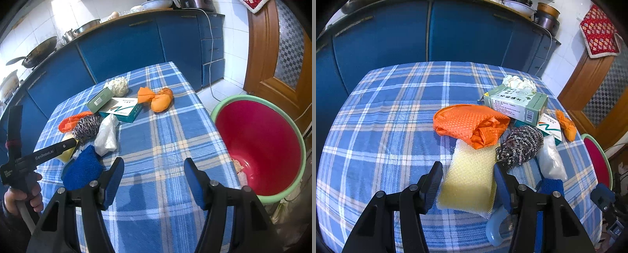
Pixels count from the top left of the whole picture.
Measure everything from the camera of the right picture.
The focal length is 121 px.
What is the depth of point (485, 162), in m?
0.116
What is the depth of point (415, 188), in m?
0.073
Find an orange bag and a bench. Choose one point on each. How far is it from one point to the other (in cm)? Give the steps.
Orange bag: pixel (470, 124), depth ≈ 11.9 cm
Bench: pixel (384, 126), depth ≈ 14.4 cm
Difference across the image ≈ 12.5 cm
Depth difference = 14.4 - 11.9 = 2.5 cm
Distance = √(difference across the image² + depth difference²) = √(12.5² + 2.5²) = 12.7 cm
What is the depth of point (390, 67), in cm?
25.0
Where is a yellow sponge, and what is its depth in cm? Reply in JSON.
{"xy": [470, 175], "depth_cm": 10.7}
